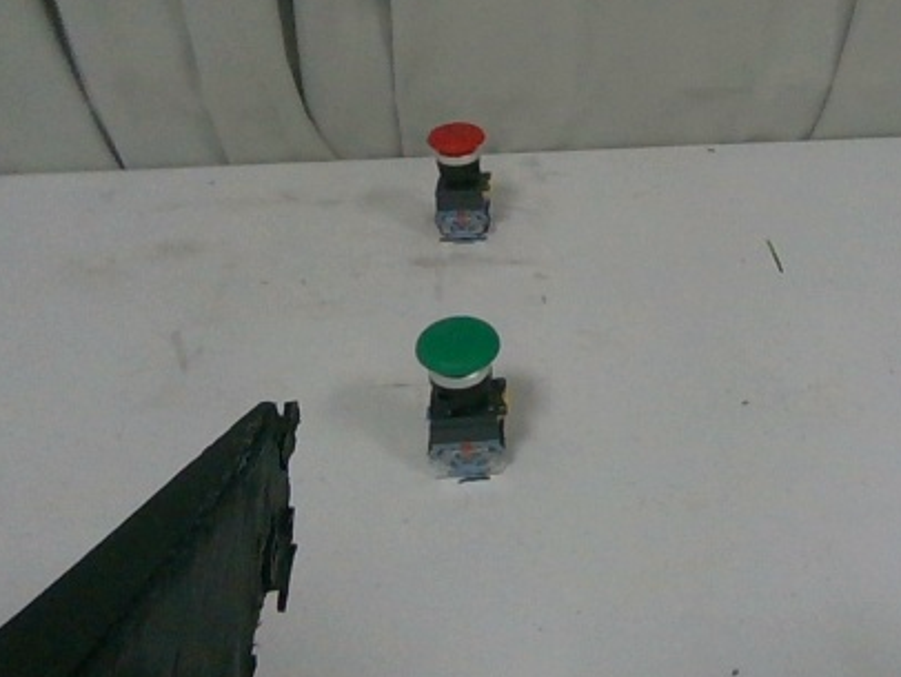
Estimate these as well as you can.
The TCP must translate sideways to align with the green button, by 4.8 cm left.
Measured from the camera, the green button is 39.5 cm away.
